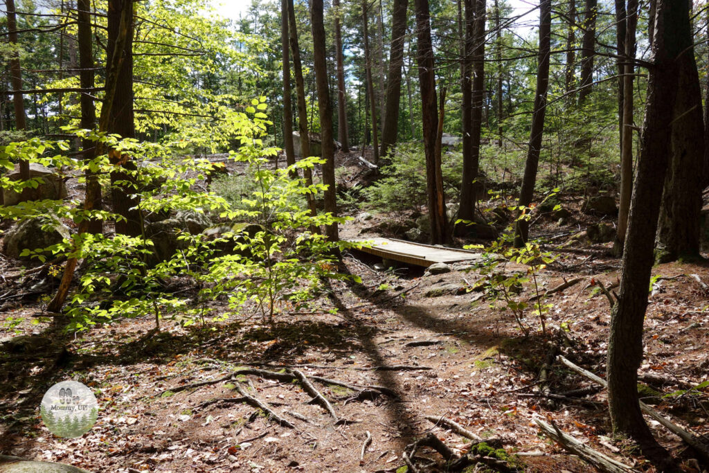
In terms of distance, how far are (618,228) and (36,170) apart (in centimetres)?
1697

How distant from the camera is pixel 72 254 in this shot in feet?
14.7

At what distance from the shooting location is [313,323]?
6.28 metres

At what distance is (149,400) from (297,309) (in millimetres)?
2449

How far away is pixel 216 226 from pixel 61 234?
12.0ft

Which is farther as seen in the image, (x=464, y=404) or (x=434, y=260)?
(x=434, y=260)

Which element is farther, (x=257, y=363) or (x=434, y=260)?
(x=434, y=260)

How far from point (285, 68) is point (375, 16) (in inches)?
571

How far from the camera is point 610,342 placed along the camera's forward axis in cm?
246

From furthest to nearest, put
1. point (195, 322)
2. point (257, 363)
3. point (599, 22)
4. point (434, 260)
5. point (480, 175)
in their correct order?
point (480, 175) → point (599, 22) → point (434, 260) → point (195, 322) → point (257, 363)

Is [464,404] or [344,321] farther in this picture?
[344,321]

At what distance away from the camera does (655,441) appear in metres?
2.33

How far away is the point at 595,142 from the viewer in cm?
1291

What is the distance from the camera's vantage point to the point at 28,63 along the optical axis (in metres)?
27.7

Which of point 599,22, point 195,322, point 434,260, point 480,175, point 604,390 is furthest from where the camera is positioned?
point 480,175

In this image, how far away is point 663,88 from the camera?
2127mm

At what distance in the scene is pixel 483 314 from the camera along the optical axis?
562 centimetres

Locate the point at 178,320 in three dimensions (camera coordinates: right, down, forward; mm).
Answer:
(-2818, 1345, 6484)

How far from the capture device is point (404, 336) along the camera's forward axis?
17.7 feet

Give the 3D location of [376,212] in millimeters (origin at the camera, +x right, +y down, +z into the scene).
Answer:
(817, -908, 15133)

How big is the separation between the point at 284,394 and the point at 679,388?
3.15 m

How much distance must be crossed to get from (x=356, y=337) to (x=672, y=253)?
160 inches

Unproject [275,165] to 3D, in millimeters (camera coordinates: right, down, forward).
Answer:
(-3990, -3590, 20328)
